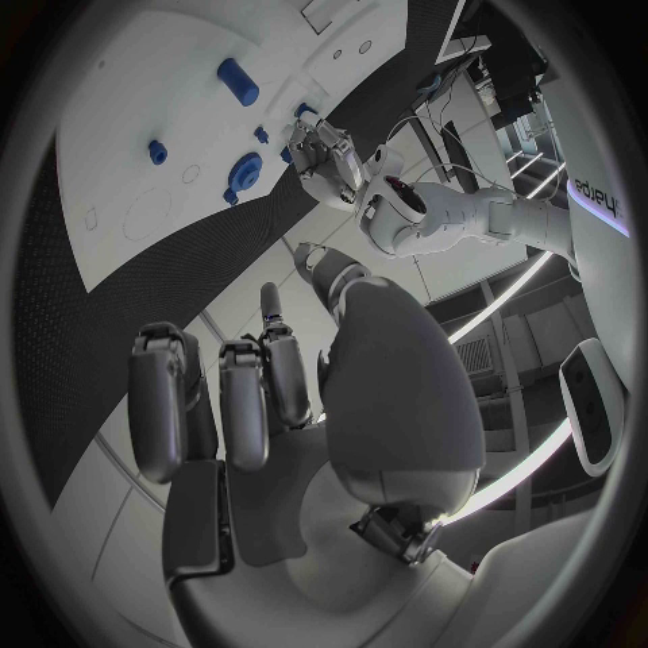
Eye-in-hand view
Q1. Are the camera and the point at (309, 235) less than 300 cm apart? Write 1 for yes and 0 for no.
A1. 1

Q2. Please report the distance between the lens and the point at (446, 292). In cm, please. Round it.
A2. The point at (446, 292) sits about 142 cm away.

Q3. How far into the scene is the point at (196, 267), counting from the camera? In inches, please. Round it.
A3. It's 16 in away.

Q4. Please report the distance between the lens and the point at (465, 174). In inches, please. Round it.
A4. The point at (465, 174) sits about 19 in away.

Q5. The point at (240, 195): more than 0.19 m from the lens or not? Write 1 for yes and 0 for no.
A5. 1

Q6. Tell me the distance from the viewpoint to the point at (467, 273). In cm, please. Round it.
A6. The depth is 127 cm.

